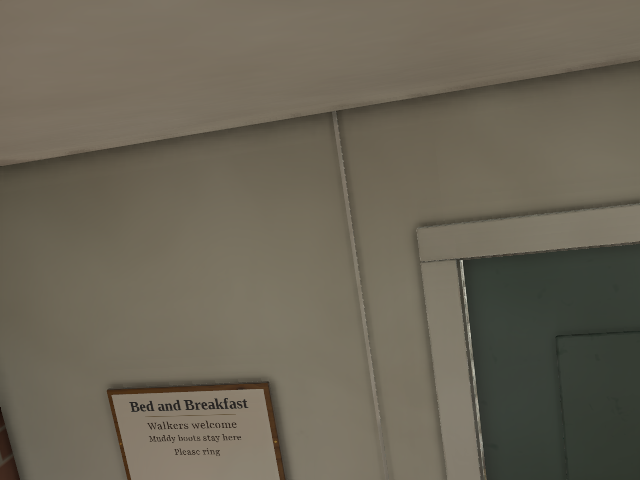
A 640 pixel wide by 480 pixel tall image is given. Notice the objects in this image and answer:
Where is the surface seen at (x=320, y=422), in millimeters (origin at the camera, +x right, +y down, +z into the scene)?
(1, 377, 1171)

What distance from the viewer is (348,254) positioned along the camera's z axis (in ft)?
3.549

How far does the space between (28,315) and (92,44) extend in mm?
1261

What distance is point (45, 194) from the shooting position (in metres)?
1.206

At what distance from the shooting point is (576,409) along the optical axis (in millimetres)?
1102

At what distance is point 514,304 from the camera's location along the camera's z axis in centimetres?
109.2

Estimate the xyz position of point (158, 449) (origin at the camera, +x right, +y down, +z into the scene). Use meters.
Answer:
(-0.360, 0.466, 1.263)

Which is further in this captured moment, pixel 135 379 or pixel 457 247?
pixel 135 379

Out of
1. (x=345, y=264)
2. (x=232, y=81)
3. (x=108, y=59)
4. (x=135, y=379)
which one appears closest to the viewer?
(x=108, y=59)

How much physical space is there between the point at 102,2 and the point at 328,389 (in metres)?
1.073

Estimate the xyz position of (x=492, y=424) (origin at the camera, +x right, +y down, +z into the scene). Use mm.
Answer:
(351, 375, 1153)

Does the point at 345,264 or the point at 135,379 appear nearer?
the point at 345,264

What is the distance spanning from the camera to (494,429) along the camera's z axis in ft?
3.786

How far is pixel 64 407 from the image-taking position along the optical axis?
1.314 metres

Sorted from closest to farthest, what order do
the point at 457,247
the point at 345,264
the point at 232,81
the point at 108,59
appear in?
the point at 108,59 < the point at 232,81 < the point at 457,247 < the point at 345,264

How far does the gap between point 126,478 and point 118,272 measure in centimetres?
49.7

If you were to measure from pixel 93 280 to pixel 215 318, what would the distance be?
0.286 metres

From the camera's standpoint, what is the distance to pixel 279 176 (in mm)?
1080

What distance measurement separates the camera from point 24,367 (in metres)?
1.316

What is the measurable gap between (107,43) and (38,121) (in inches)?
10.10

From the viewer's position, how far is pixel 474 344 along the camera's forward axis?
3.695ft

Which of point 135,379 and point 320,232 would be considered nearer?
point 320,232

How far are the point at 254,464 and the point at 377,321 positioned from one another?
0.426 meters
